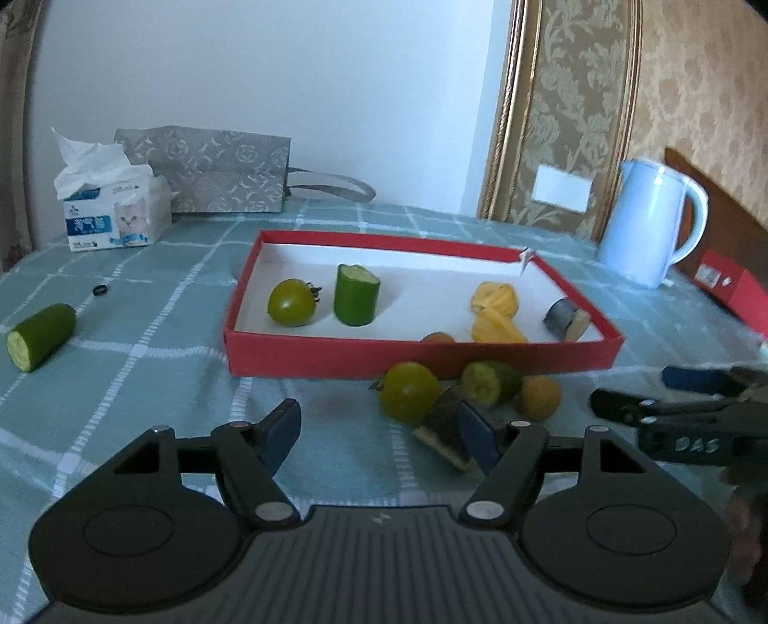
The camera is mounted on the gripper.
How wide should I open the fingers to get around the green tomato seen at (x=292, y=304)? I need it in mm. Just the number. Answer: 34
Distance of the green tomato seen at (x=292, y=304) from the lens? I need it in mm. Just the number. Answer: 247
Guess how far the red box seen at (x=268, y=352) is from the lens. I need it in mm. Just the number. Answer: 202
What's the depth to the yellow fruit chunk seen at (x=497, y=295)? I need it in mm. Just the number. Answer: 313
